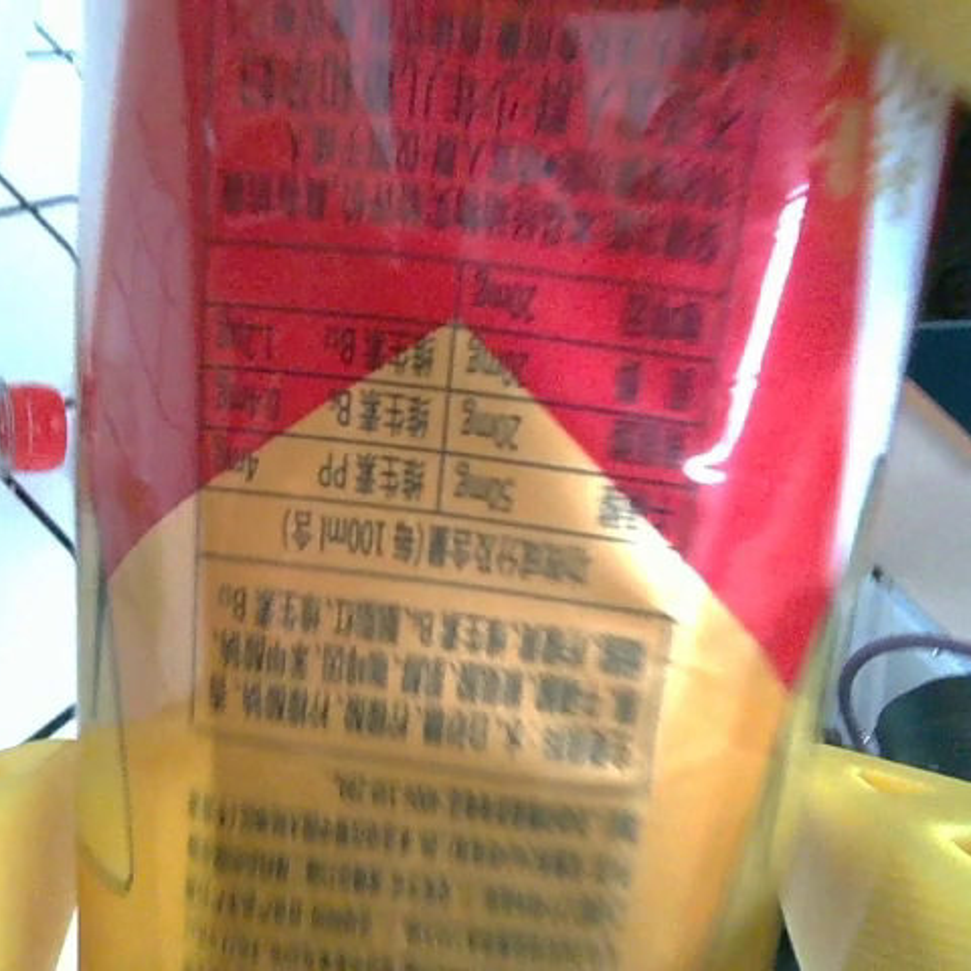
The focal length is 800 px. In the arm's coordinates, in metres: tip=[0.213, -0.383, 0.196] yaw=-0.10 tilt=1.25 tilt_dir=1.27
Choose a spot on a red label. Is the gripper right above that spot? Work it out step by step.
Red label: pixel (615, 187)
Where the gripper would land: (428, 781)
Gap right in the image: about -0.023 m, after correcting for the viewing angle (in raw pixels, the point is right of the landing spot)
Gap up in the image: about 0.015 m
Image right, in the arm's axes = (cos(yaw), sin(yaw)) = (cos(-0.10), sin(-0.10)) = (0.995, -0.100)
Image up, in the arm's axes = (-sin(yaw), cos(yaw)) = (0.100, 0.995)
Move = gap right * image right + gap up * image up = -0.023 * (0.995, -0.100) + 0.015 * (0.100, 0.995) = (-0.021, 0.017) m
Goal = tip + move = (0.213, -0.383) + (-0.021, 0.017) = (0.192, -0.366) m
Distance to move = sqrt((-0.021)^2 + 0.017^2) = 0.027 m
Lined up (within 0.02 m)? 0.027 >= 0.02, so no
